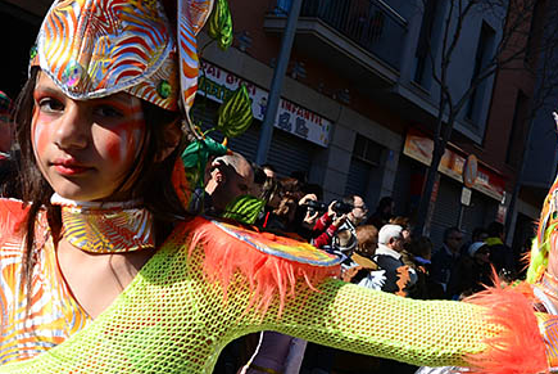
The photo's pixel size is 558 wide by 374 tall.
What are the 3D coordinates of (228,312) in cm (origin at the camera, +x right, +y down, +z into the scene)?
(-9, 23, 158)

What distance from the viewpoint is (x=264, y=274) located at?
1.54m

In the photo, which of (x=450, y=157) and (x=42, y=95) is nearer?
(x=42, y=95)

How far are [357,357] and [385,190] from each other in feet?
32.2

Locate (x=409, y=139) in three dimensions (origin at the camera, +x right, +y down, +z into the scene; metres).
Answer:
(2.83, -1.03, 18.56)

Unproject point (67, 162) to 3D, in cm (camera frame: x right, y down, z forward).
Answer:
(-36, -4, 153)

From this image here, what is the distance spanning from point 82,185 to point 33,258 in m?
0.20

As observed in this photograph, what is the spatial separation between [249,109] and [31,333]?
2.01 feet

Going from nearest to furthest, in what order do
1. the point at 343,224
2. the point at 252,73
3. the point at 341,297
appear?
the point at 341,297 < the point at 343,224 < the point at 252,73

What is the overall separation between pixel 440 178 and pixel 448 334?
19.2 metres

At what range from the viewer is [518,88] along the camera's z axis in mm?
24065

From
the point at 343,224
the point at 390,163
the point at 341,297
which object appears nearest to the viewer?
the point at 341,297

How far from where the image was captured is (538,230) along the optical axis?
9.87ft

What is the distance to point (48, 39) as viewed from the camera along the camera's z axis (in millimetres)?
1555

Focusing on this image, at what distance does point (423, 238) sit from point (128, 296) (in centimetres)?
776

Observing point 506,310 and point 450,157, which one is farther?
point 450,157

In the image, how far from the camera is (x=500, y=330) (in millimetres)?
1543

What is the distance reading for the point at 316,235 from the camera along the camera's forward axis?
767 centimetres

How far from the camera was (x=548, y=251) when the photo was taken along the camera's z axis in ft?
9.40

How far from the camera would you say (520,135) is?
24853 millimetres

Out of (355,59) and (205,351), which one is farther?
(355,59)

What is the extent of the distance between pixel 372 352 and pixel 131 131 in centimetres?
58

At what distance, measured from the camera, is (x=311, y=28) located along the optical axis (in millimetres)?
13868
